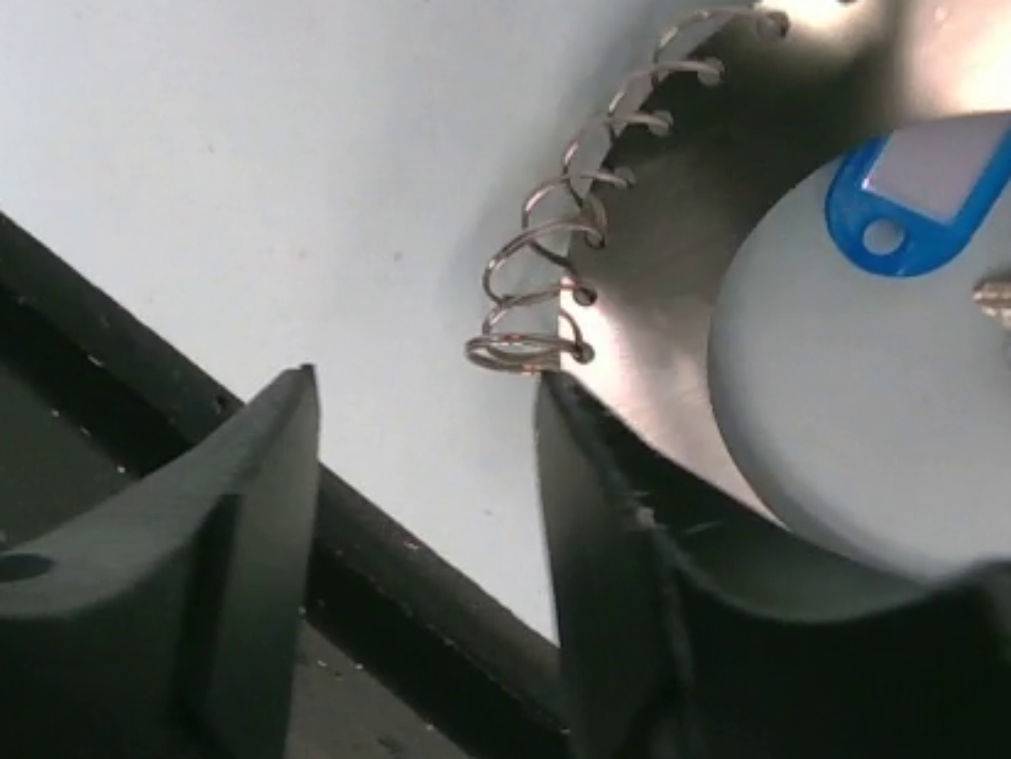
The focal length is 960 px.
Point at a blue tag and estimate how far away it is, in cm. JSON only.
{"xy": [909, 197], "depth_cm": 14.7}
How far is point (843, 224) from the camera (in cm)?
15.2
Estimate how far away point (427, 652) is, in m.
0.232
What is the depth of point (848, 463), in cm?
16.9
